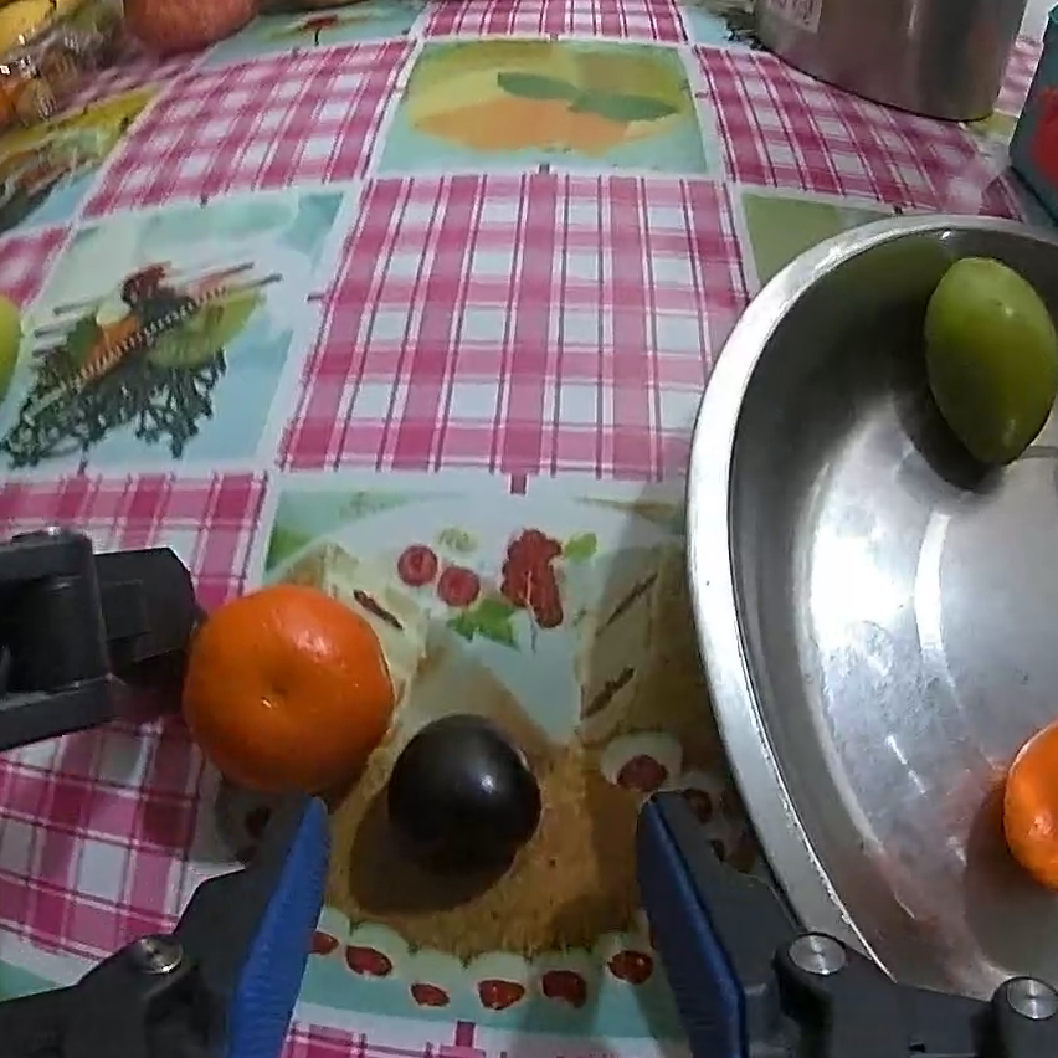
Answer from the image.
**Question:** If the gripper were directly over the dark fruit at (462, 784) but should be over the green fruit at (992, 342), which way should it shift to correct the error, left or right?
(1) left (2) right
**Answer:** (2) right

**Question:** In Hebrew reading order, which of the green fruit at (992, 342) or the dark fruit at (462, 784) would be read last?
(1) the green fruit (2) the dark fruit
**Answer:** (2) the dark fruit

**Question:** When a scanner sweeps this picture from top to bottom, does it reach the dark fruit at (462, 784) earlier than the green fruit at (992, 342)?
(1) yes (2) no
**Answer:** (2) no

